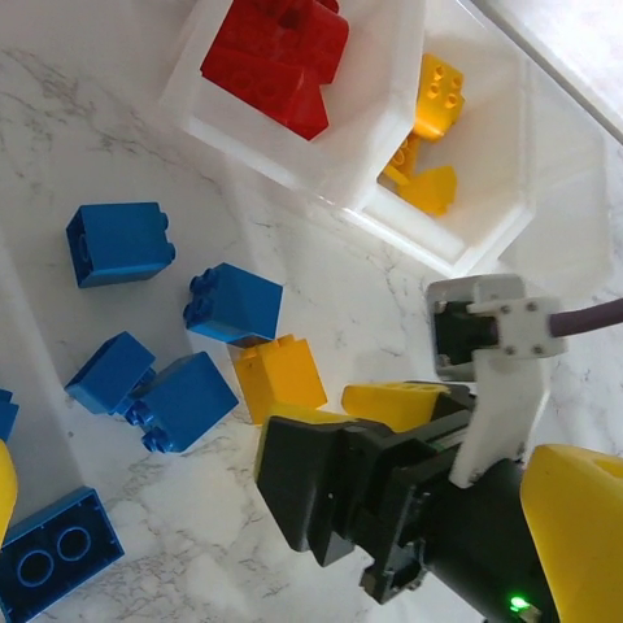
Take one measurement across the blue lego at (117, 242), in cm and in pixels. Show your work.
True size ~ 4.7 cm
Opposite edges: (70, 248), (166, 236)
Size in pixels = sqrt((166 - 70)**2 + (248 - 236)**2) = 97 px
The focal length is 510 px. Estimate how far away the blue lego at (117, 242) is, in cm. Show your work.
Depth = focal length * true size / size in pixels = 510 * 4.7 / 97 = 24.7 cm
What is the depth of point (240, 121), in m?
0.276
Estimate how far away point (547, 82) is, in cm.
40.4
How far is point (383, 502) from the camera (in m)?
0.183
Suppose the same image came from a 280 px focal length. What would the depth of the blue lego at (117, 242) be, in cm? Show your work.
Depth = focal length * true size / size in pixels = 280 * 4.7 / 97 = 13.6 cm
